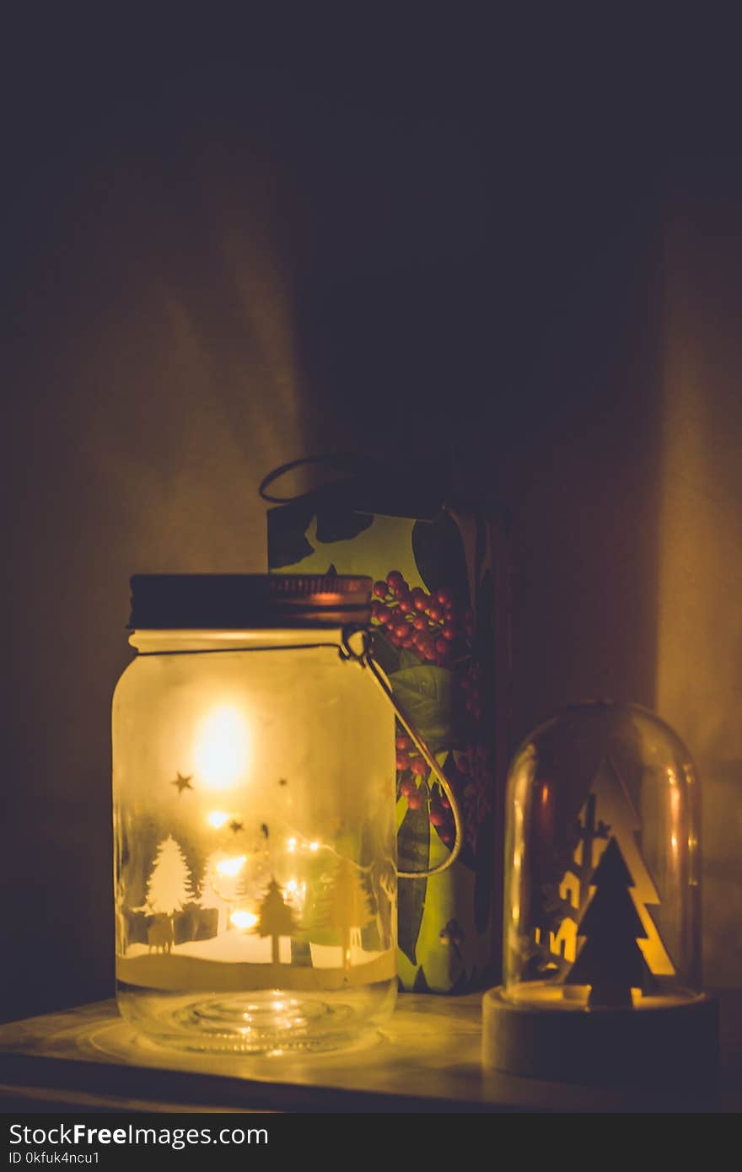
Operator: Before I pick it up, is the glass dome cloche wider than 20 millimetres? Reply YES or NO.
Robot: YES.
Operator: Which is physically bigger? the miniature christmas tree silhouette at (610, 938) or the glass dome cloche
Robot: The glass dome cloche.
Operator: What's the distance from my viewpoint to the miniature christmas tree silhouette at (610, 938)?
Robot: About 690 millimetres.
